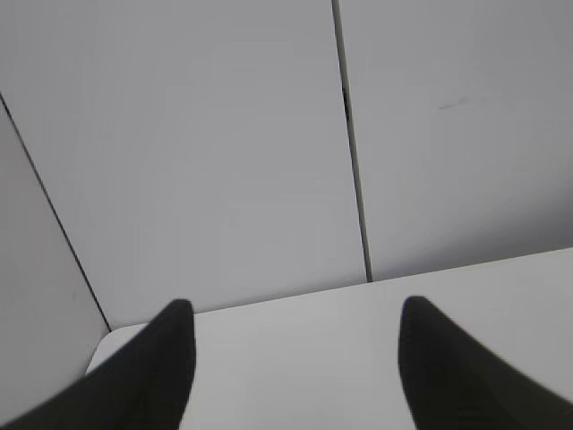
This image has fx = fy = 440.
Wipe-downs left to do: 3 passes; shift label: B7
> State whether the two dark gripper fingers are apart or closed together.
Apart, open
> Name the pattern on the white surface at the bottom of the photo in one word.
Plain
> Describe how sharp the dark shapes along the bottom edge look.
The dark shapes along the bottom edge are blurred and out of focus.
> So how far away from us is point 500,159 in this picture, in centimeters? Number only.
57.3
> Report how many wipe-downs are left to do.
There are 3 passes left to do.
